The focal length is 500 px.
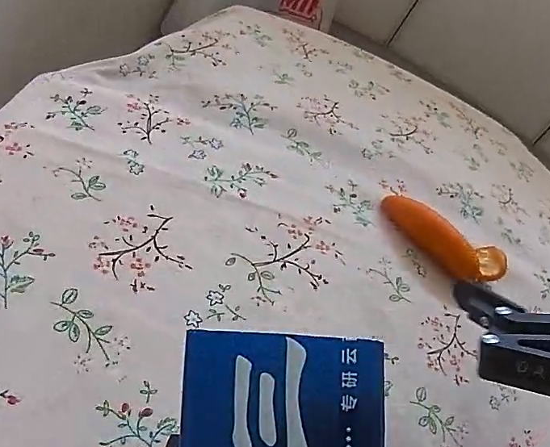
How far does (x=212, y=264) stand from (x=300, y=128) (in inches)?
6.27

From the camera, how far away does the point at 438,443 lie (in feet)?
0.842

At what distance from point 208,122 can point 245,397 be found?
11.43 inches

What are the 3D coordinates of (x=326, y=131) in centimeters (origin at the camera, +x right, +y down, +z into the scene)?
(4.1, -7.5, 40.0)

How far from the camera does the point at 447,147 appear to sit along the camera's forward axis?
18.53 inches

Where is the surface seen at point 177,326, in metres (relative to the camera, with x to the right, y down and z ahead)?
(-0.049, 0.051, 0.244)

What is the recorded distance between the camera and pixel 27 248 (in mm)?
239

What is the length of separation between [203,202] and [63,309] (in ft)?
0.365

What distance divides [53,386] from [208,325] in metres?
0.086

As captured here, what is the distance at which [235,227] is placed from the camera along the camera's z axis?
29.9cm

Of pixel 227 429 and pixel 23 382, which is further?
pixel 23 382

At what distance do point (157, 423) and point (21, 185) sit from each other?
0.157 meters

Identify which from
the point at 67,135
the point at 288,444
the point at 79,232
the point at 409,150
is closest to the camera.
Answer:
the point at 288,444

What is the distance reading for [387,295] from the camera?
0.312m

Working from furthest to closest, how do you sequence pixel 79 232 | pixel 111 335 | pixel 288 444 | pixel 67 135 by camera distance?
pixel 67 135 → pixel 79 232 → pixel 111 335 → pixel 288 444

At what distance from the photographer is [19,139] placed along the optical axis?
281 millimetres

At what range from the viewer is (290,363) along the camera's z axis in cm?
9.4

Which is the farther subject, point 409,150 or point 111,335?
point 409,150

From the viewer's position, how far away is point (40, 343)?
0.211m

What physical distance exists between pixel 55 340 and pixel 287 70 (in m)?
0.320

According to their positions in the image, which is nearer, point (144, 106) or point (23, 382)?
point (23, 382)

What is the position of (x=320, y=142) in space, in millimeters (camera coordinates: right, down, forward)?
(35, -64, 387)

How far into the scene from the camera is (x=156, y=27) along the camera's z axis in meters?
0.840
